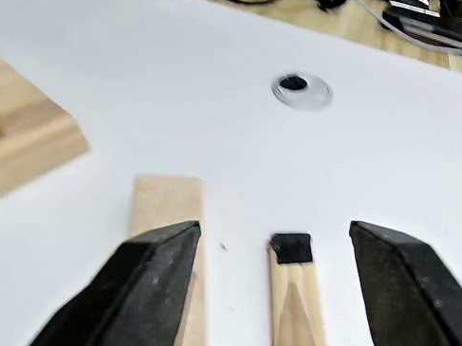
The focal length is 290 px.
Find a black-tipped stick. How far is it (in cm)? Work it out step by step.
Location: (299, 325)
Edges: (271, 330), (323, 325)
Size in the image = √((323 − 271)² + (330 − 325)²) = 52 px
Real size ≈ 2.7 cm
Distance from the camera = focal length × real size ÷ size in the image = 290 × 2.7 ÷ 52 = 15.1 cm
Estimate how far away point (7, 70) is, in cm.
18.8
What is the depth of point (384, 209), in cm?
20.3
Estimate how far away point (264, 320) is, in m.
0.148
